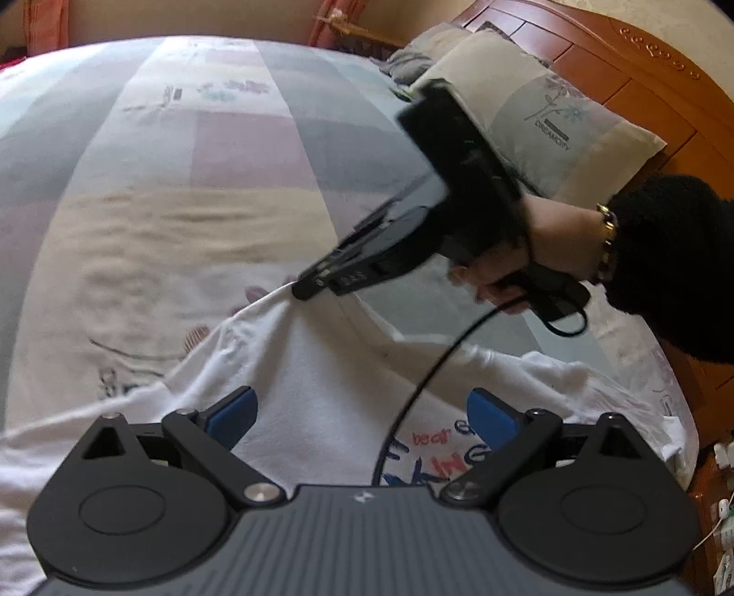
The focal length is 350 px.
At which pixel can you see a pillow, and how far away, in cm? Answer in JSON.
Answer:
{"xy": [543, 114], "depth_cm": 68.3}

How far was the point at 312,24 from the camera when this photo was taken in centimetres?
166.2

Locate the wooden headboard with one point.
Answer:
(644, 59)

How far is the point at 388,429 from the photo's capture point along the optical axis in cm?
28.0

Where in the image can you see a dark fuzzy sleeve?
(666,261)

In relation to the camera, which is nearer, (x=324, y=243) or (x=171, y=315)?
(x=171, y=315)

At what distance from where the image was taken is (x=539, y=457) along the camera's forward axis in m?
0.07

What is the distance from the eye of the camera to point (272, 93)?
0.64 meters

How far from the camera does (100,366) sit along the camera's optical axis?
218mm

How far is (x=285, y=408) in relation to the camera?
0.26 meters

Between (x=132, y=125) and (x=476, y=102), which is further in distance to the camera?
(x=476, y=102)

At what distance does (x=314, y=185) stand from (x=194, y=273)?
221 mm

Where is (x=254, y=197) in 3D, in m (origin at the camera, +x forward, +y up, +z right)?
(0.403, 0.126, -0.140)

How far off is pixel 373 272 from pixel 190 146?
40.0cm

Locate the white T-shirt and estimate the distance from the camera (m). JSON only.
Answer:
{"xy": [320, 376], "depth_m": 0.286}

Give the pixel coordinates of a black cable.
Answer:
(426, 381)

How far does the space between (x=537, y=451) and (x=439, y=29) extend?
1.64 m

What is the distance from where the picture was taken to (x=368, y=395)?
0.29m

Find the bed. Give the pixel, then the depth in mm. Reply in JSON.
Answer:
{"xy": [159, 220], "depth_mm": 328}

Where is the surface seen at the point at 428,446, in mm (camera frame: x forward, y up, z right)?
(280, -130, 54)

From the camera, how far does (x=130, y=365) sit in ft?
0.76

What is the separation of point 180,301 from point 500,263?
0.27 metres

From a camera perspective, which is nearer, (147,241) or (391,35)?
(147,241)
